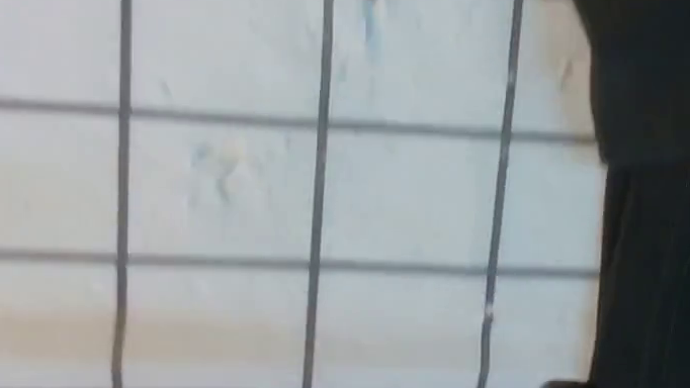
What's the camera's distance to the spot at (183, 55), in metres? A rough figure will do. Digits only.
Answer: 0.23
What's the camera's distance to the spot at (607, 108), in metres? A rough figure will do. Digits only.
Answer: 0.23
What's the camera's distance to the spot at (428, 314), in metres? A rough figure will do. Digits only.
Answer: 0.24
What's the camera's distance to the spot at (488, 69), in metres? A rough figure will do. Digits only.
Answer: 0.23
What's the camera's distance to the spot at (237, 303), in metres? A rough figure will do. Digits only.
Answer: 0.24
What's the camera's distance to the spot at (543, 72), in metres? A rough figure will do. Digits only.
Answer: 0.23
